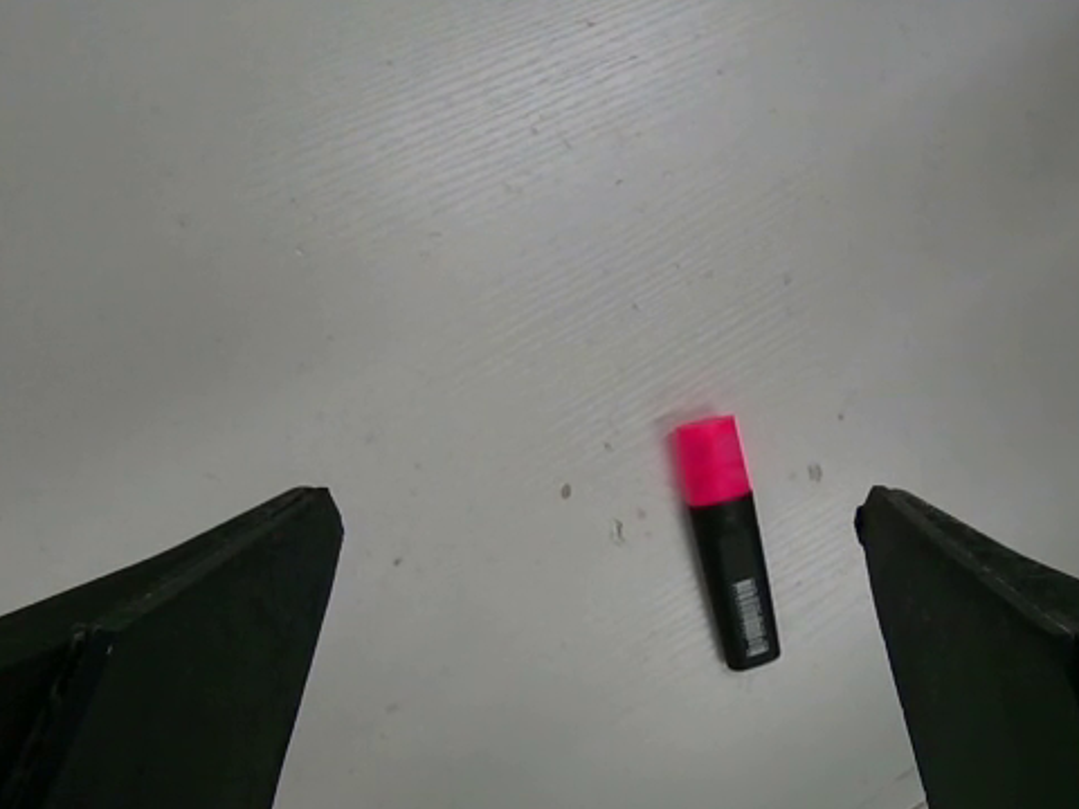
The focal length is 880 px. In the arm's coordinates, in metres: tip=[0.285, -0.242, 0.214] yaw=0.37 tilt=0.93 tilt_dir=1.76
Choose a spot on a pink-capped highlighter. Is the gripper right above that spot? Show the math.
Pink-capped highlighter: at (709, 448)
Where the gripper would land: (495, 463)
Gap right in the picture ≈ 0.084 m
Gap up in the picture ≈ 0.006 m
Picture right, in the arm's axes = (cos(yaw), sin(yaw)) = (cos(0.37), sin(0.37)) = (0.932, 0.362)
Picture up, in the arm's axes = (-sin(yaw), cos(yaw)) = (-0.362, 0.932)
Move = gap right × picture right + gap up × picture up = 0.084 × (0.932, 0.362) + 0.006 × (-0.362, 0.932) = (0.076, 0.036) m
Goal = tip + move = (0.285, -0.242) + (0.076, 0.036) = (0.361, -0.206) m
Distance to move = √(0.076² + 0.036²) = 0.084 m
Lined up (within 0.02 m)? 0.084 ≥ 0.02, so no
